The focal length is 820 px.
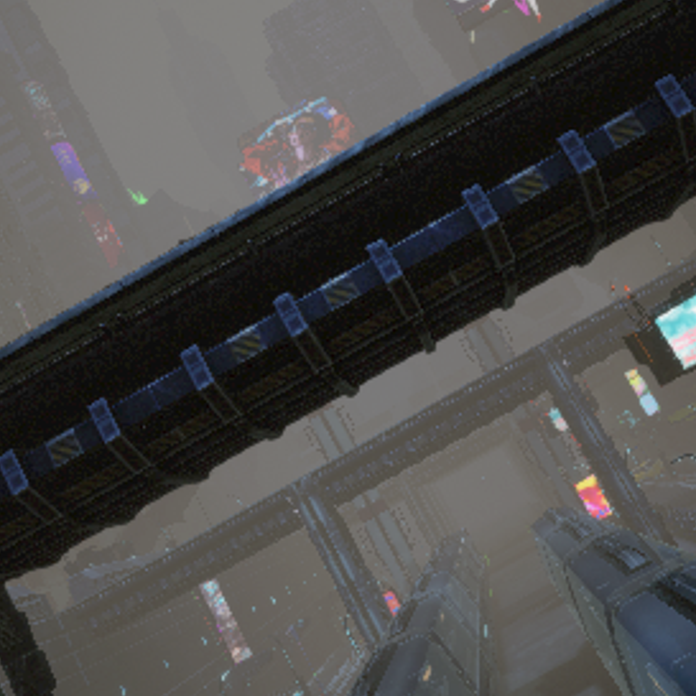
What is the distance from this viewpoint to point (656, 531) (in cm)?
3693

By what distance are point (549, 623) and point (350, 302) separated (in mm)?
40331

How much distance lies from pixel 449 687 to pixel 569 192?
18.2 m

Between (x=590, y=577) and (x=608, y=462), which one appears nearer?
(x=590, y=577)

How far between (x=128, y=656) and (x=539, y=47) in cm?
4153

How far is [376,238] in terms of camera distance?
406 inches

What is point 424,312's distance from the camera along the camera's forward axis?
10.6 m

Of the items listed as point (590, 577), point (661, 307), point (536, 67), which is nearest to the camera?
point (536, 67)

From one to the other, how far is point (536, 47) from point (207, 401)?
5.76 metres

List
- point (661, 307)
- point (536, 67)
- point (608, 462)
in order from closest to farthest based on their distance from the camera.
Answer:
point (536, 67) → point (661, 307) → point (608, 462)

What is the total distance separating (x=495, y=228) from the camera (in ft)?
32.5

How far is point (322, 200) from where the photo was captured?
34.6 ft

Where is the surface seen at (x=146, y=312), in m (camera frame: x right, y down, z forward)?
(-2.48, -0.43, 10.36)

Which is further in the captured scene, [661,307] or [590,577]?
[590,577]

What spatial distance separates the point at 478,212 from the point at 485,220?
0.44 ft

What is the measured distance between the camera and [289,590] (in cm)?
7620

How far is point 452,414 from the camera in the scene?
39.6m

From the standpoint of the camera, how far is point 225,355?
405 inches

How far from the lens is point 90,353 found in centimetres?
1032

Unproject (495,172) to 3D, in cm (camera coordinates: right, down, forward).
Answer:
(189, -220, 1024)

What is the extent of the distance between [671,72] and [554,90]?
1.58 metres

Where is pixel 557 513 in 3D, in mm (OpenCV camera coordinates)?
(8848, 6975, 33544)
